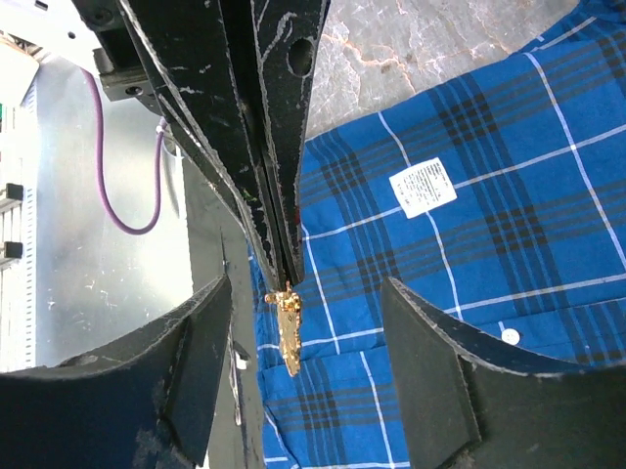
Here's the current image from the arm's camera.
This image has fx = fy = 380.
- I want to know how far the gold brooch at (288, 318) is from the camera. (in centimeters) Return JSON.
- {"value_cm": 13.2}
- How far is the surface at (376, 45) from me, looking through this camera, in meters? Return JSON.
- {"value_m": 0.403}
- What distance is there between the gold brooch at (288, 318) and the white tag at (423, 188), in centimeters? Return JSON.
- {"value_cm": 25.6}
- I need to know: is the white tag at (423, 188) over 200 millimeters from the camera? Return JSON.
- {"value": true}
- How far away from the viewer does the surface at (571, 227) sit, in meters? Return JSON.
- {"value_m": 0.300}
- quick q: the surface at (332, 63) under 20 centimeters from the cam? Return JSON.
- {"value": false}
